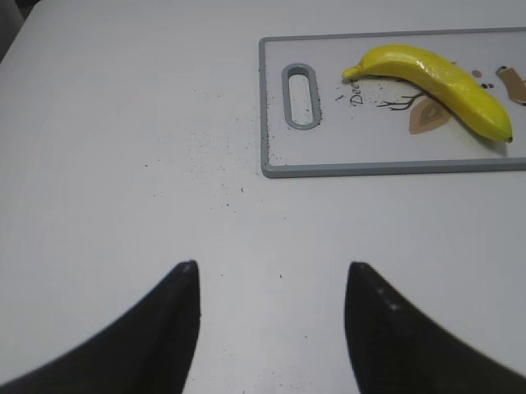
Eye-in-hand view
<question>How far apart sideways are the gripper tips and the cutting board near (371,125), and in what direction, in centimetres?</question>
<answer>right by 11.2</answer>
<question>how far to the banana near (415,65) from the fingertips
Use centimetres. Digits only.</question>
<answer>40.3</answer>
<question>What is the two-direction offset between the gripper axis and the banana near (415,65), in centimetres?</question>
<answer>right by 16.2, then up by 4.0</answer>
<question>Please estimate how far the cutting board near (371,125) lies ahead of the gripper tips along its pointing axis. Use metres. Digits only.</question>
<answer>0.334</answer>
